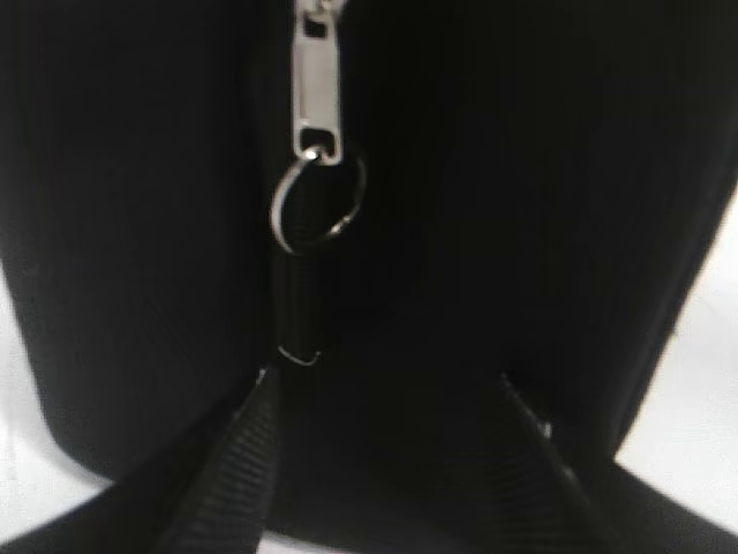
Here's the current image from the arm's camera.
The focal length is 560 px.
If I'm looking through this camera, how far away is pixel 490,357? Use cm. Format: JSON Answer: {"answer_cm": 11}
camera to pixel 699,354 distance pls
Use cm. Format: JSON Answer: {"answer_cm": 16}
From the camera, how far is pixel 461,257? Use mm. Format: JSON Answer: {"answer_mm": 108}
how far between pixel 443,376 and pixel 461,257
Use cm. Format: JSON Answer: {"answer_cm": 3}
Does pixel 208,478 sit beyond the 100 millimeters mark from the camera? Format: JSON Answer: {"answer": false}
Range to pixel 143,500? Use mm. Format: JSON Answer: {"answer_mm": 72}
